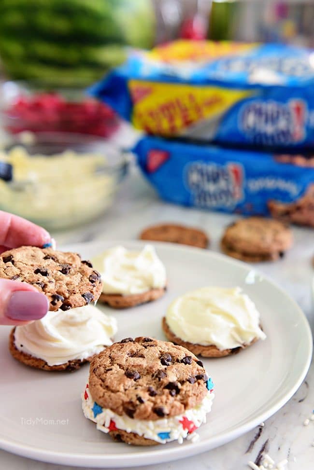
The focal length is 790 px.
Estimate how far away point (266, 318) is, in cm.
44.7
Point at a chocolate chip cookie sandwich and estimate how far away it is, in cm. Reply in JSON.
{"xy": [147, 392], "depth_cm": 35.5}
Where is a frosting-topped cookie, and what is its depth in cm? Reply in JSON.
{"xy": [213, 321], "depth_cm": 42.6}
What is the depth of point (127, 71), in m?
0.623
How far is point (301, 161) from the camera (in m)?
0.582
